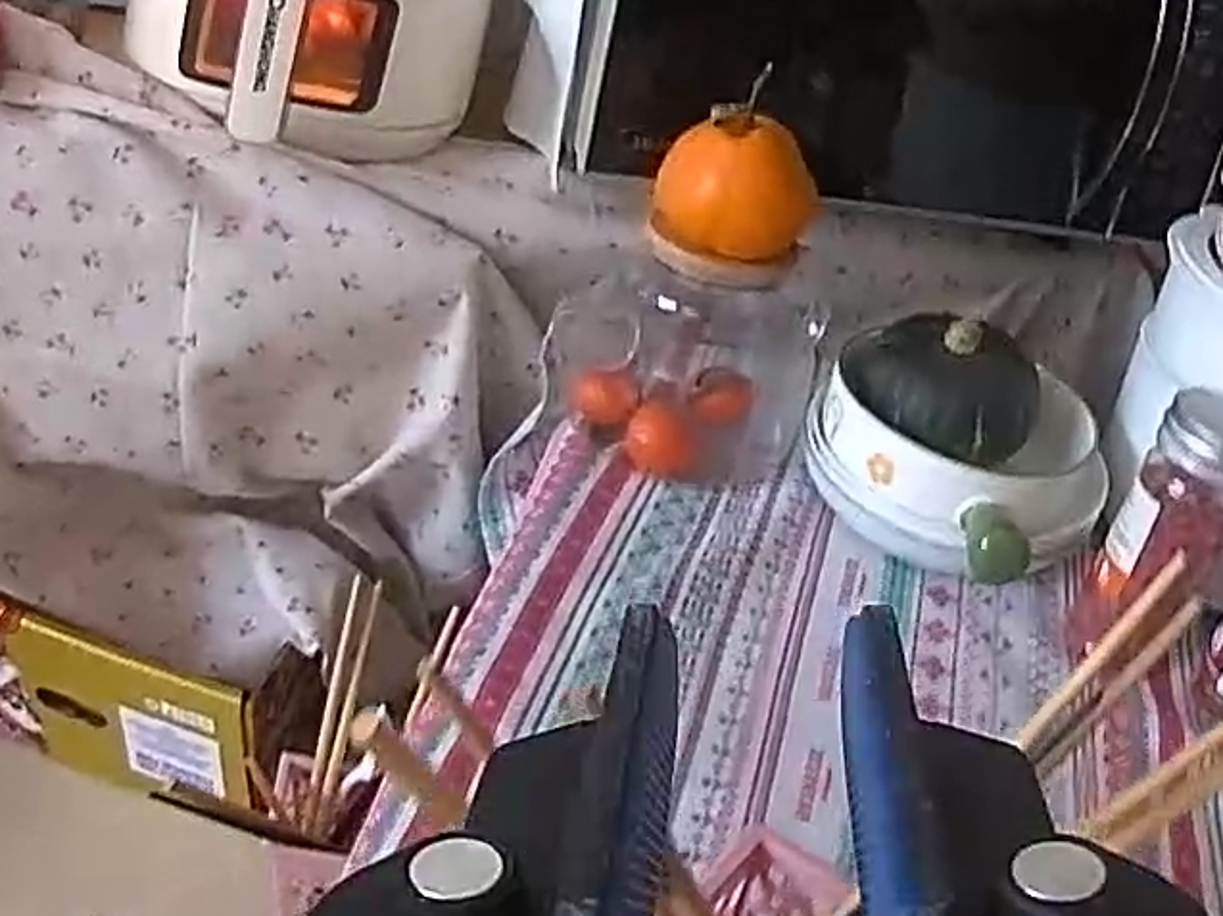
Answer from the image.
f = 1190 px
Right or left: which way would the green squash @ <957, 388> need to move to be horizontally centred in the frame? -> left
Quick check: is the green squash less than 8 inches wide? -> yep
Up or down in the image: which way must the green squash move to reach the microwave @ <987, 16>? -> up
